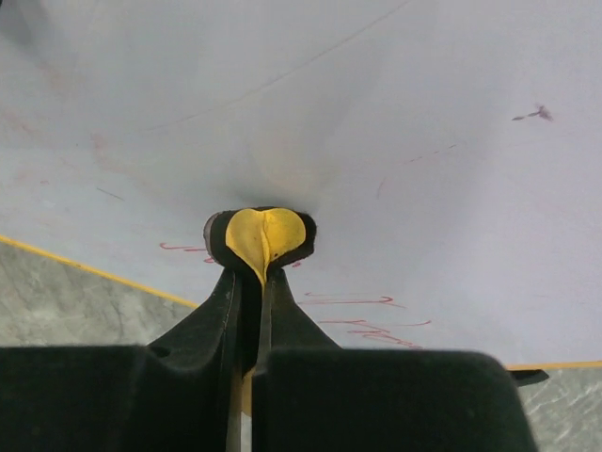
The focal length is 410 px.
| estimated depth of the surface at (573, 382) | 44.9 centimeters |
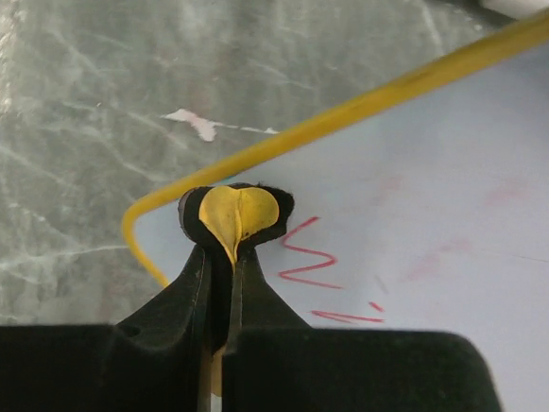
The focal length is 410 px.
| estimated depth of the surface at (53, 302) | 23.2 centimeters |
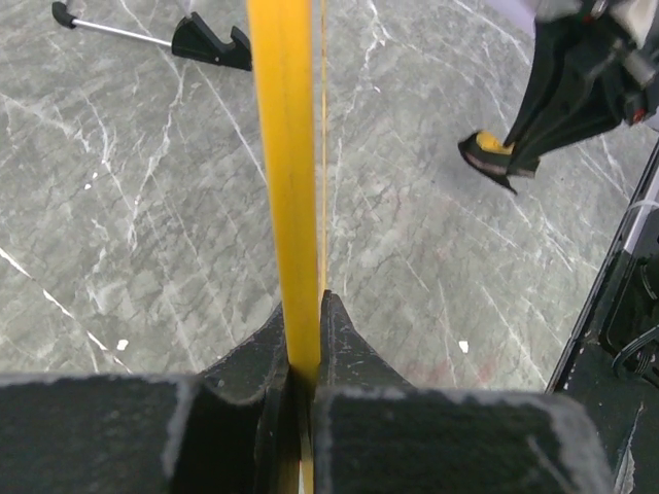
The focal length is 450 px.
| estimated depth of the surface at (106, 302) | 29.1 centimeters |
